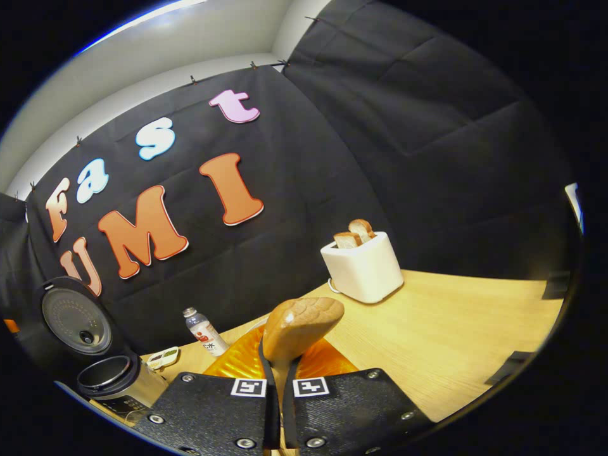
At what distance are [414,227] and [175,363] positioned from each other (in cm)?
103.4

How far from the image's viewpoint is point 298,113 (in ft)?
2.642

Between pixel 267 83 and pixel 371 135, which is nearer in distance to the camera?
pixel 371 135

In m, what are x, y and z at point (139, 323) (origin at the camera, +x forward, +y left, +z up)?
(0.550, 0.675, -0.464)

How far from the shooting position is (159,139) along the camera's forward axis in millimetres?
630

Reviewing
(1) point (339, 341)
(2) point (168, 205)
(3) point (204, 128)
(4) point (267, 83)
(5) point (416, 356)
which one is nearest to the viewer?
(5) point (416, 356)

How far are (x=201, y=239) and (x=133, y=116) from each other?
0.838 m

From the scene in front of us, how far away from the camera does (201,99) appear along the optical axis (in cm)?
69.6

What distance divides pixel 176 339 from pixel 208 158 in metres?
0.863

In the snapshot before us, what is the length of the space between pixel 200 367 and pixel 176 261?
1.418ft

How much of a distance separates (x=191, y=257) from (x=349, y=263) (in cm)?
55.0

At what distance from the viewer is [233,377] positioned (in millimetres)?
66

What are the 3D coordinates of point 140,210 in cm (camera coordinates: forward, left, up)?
(58.5, 61.5, 8.1)

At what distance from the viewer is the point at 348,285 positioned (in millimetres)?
489

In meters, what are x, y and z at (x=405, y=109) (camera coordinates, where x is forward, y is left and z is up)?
(0.535, -0.373, 0.466)

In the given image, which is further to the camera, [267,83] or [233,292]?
[267,83]

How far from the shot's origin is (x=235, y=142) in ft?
2.417

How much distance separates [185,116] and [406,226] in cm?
110.0

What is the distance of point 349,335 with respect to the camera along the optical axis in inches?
14.01

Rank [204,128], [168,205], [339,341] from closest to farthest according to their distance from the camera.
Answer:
[339,341] → [168,205] → [204,128]

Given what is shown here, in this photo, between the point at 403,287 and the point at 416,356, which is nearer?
the point at 416,356

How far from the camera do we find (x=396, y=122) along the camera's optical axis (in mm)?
593

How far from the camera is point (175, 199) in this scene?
25.22 inches
